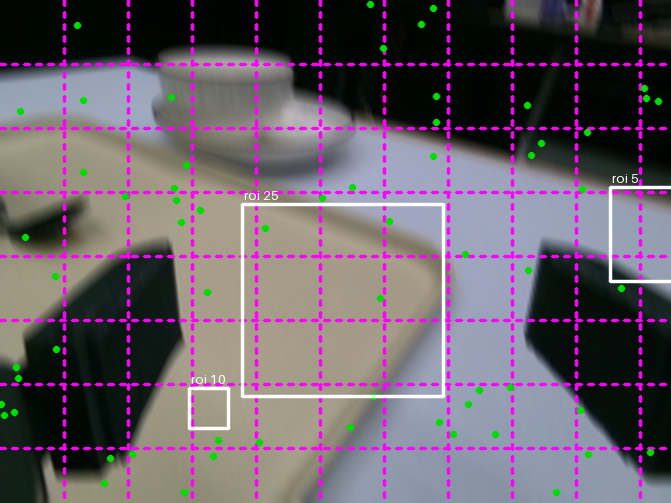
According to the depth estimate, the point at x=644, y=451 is 7.7 centimeters from the camera.
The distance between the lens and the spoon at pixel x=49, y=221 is 25.1 centimeters.
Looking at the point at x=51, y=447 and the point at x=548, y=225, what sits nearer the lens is the point at x=51, y=447.
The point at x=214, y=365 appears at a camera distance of 19.0 centimeters.
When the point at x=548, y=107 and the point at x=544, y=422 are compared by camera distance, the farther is the point at x=548, y=107.
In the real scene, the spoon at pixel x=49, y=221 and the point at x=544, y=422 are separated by 27.1 centimeters, point to point.
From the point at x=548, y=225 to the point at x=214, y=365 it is 26.7 centimeters.
